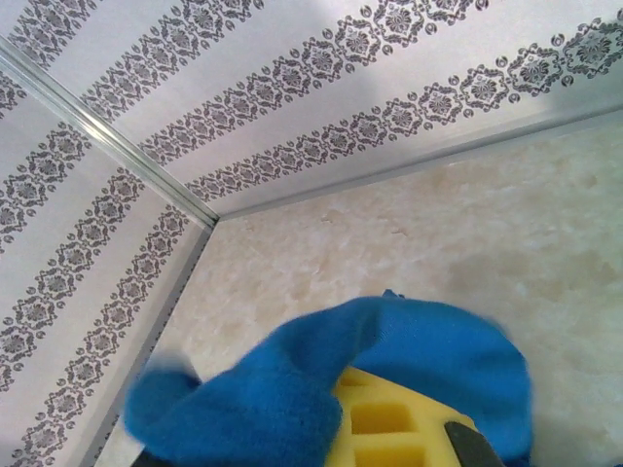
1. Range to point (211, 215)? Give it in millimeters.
968 mm
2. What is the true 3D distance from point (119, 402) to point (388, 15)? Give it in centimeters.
81.0 cm
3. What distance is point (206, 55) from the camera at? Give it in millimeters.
589 mm
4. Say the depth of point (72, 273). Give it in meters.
0.738 m
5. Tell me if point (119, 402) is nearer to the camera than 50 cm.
no
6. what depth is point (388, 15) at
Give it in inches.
18.2 in
